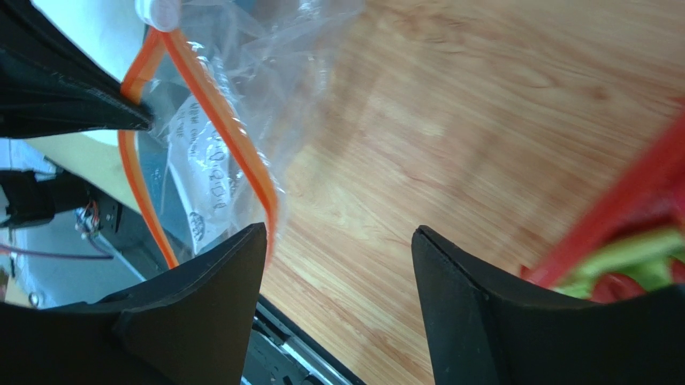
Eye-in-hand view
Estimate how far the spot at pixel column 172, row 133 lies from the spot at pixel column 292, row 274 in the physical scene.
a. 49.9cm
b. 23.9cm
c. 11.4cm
b
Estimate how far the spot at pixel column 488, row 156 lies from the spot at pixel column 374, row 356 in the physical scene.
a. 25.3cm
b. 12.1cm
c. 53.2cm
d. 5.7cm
a
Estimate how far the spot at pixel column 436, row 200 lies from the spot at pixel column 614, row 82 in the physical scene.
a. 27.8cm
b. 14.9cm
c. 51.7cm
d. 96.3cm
b
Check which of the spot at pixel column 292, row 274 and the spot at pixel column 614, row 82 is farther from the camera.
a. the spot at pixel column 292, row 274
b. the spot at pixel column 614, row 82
a
